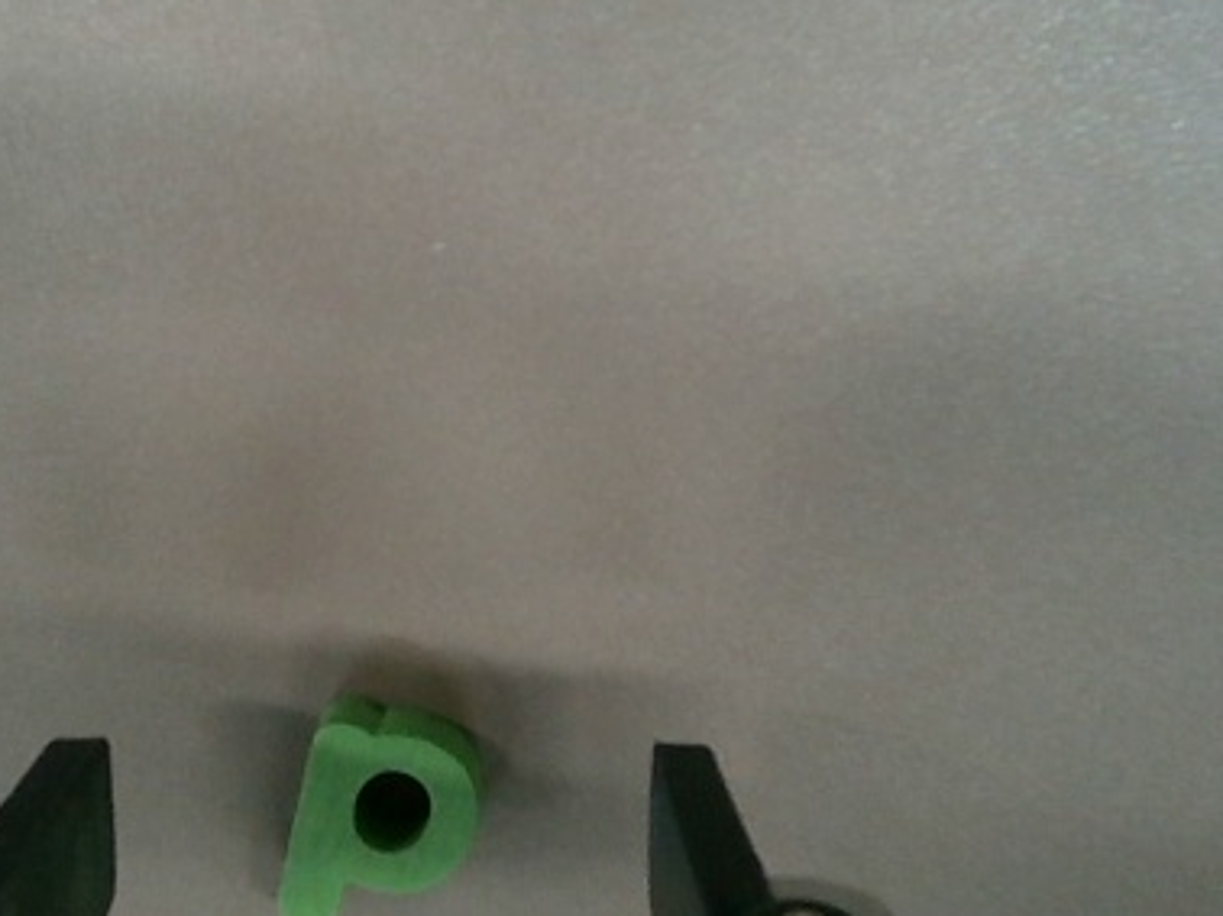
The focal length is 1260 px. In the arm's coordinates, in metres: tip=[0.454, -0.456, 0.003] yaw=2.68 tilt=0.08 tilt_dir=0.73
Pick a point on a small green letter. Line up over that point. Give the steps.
Small green letter: at (393, 775)
Going straight down, the gripper lands at: (381, 823)
Gap right in the image ~ 0.001 m
Gap up in the image ~ 0.004 m
Image right, in the arm's axes = (cos(yaw), sin(yaw)) = (cos(2.68), sin(2.68)) = (-0.895, 0.445)
Image up, in the arm's axes = (-sin(yaw), cos(yaw)) = (-0.445, -0.895)
Move = gap right * image right + gap up * image up = 0.001 * (-0.895, 0.445) + 0.004 * (-0.445, -0.895) = (-0.003, -0.003) m
New position = tip + move = (0.454, -0.456) + (-0.003, -0.003) = (0.451, -0.459) m
Length of the move = sqrt((-0.003)**2 + (-0.003)**2) = 0.004 m
Lined up to begin with (within 0.02 m)? 0.004 < 0.02, so yes
